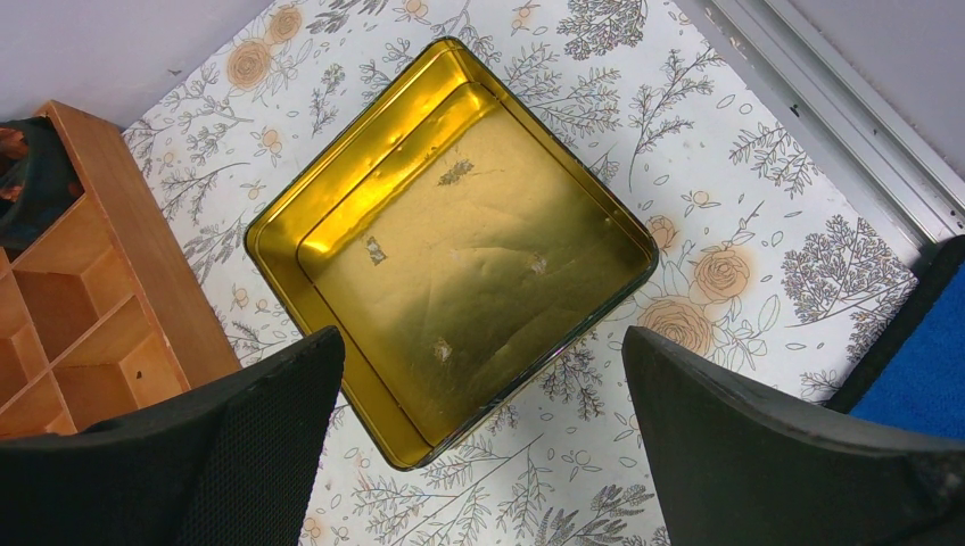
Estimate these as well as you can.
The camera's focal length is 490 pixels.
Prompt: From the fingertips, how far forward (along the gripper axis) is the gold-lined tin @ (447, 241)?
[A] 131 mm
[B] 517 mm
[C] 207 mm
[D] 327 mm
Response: A

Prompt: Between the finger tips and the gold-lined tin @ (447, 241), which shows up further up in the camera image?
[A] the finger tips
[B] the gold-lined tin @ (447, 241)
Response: B

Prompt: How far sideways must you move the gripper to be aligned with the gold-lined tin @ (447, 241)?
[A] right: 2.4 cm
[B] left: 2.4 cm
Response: B

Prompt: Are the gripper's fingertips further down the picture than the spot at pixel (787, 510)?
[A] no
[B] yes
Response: A

